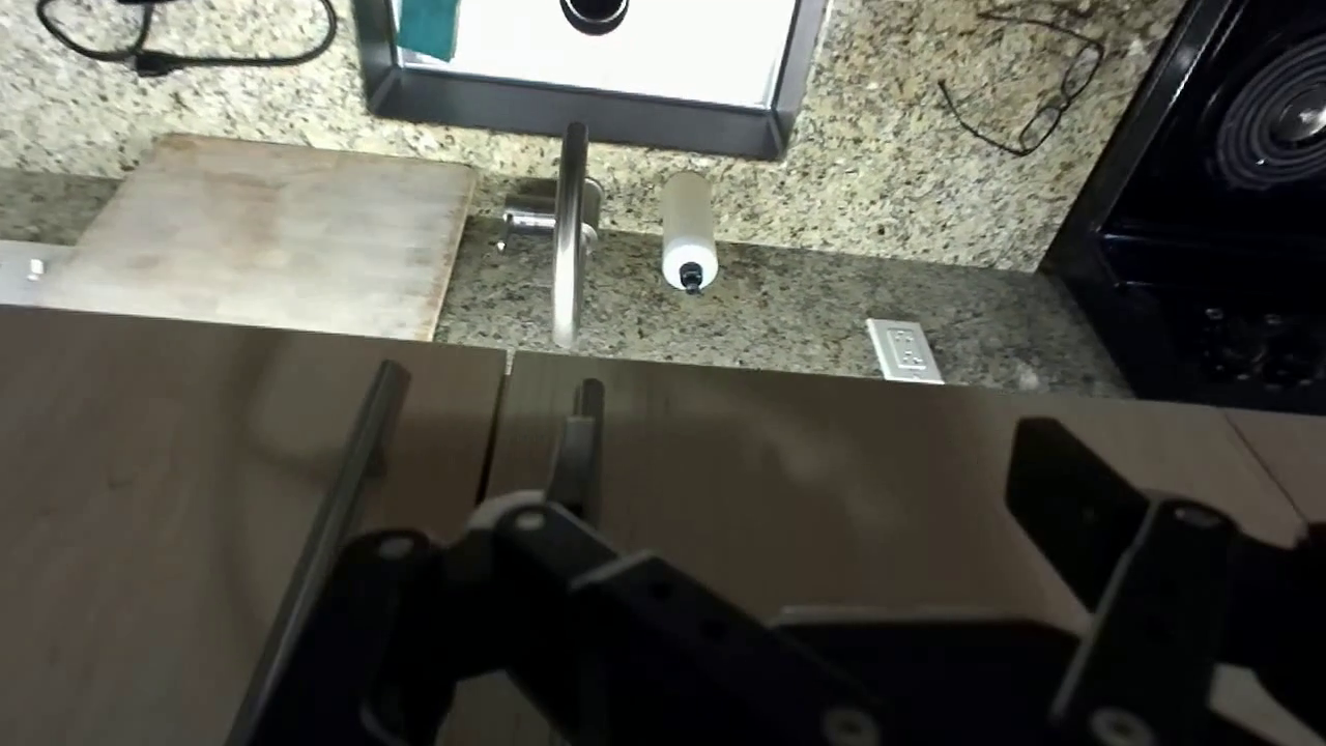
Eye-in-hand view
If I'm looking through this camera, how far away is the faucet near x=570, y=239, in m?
Depth: 0.649 meters.
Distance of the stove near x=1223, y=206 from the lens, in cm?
It's about 95.6 centimeters away.
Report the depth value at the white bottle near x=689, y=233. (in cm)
It's about 87.0 centimeters away.
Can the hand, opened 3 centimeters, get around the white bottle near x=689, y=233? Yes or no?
no
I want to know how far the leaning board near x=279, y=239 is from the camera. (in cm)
Roughly 83.3 centimeters.
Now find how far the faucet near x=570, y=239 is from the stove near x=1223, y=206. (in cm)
Around 84.7 centimeters.
